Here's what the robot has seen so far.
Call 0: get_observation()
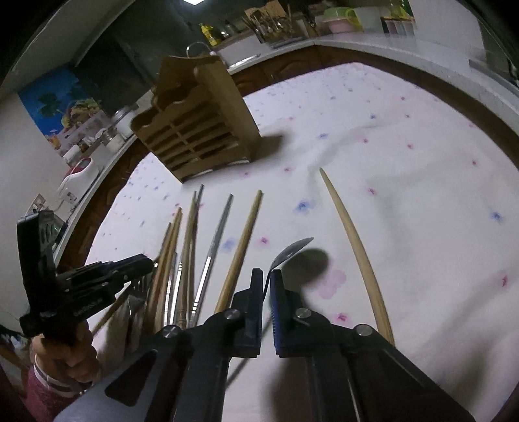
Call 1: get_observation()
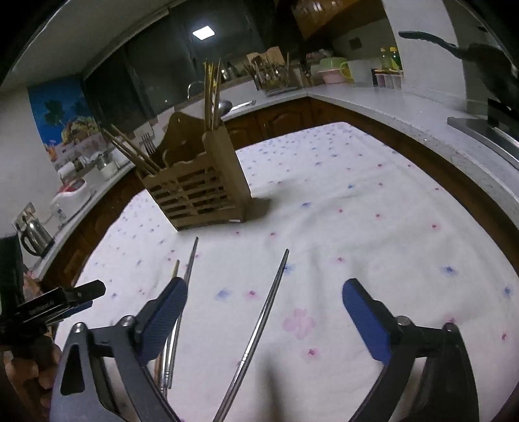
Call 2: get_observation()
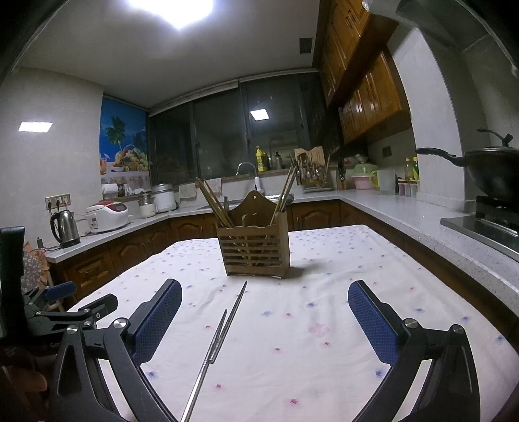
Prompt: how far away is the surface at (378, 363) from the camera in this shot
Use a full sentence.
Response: The surface at (378, 363) has a depth from the camera of 153 millimetres.

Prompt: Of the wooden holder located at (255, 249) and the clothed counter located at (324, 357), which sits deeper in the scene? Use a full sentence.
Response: Looking at the wooden holder located at (255, 249) and the clothed counter located at (324, 357), the one further back is the wooden holder.

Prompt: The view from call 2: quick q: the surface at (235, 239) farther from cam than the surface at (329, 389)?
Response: yes

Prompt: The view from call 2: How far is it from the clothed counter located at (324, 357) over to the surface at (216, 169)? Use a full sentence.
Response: From the clothed counter located at (324, 357) to the surface at (216, 169) it is 2247 millimetres.

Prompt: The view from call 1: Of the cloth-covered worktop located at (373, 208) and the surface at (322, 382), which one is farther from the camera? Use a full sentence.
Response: Ranking the surface at (322, 382) and the cloth-covered worktop located at (373, 208) by depth, the farther comes out as the cloth-covered worktop located at (373, 208).

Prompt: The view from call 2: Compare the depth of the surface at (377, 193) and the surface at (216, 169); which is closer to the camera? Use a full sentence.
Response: Looking at the surface at (377, 193) and the surface at (216, 169), what sits nearer the lens is the surface at (377, 193).

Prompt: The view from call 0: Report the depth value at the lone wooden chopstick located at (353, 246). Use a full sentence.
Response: As far as I can tell, the lone wooden chopstick located at (353, 246) is 126 millimetres from the camera.

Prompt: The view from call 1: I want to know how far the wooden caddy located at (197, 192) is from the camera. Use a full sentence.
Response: The wooden caddy located at (197, 192) lies at roughly 273 millimetres from the camera.

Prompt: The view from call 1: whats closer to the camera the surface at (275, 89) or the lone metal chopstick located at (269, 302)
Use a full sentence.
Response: For the surface at (275, 89) versus the lone metal chopstick located at (269, 302), closer to the camera is the lone metal chopstick located at (269, 302).

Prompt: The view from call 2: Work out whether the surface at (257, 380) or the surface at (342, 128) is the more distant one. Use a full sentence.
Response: Comparing the surface at (257, 380) with the surface at (342, 128), the object at greater depth is the surface at (342, 128).

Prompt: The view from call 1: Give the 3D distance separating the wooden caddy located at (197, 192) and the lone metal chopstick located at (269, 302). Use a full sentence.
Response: The real-world distance between the wooden caddy located at (197, 192) and the lone metal chopstick located at (269, 302) is approximately 181 millimetres.

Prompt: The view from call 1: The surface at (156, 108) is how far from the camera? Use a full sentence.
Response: The estimated depth of the surface at (156, 108) from the camera is 1626 millimetres.

